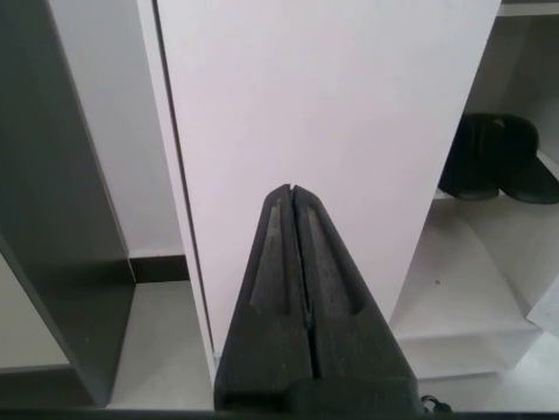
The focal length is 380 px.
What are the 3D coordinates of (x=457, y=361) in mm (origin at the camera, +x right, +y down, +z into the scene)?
(310, 265, 691)

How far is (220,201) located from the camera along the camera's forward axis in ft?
1.19

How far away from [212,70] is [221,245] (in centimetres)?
18.1

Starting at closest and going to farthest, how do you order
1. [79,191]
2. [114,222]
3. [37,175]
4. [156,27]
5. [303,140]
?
1. [156,27]
2. [303,140]
3. [37,175]
4. [79,191]
5. [114,222]

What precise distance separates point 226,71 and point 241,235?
0.17 m

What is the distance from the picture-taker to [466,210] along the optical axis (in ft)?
2.58

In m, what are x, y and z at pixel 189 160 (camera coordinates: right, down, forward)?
(-0.079, -0.043, 0.330)

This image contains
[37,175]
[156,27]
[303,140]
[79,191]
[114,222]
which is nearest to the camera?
[156,27]

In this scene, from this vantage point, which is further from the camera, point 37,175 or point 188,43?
point 37,175

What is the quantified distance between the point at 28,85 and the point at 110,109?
15.1 centimetres

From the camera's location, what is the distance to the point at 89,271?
1.884ft

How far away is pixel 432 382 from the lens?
2.272 feet

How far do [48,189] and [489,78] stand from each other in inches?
26.99

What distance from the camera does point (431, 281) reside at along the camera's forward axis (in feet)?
2.19

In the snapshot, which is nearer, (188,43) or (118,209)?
(188,43)

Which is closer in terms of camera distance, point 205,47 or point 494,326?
point 205,47

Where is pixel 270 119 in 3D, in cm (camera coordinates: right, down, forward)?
(-0.9, -7.4, 32.0)

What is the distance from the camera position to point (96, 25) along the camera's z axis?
0.52 metres

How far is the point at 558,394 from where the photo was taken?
684 millimetres

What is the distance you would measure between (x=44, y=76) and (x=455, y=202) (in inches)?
29.18

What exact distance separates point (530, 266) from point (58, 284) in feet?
2.24

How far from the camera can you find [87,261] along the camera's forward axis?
0.57 meters

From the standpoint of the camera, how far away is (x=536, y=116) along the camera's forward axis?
23.59 inches
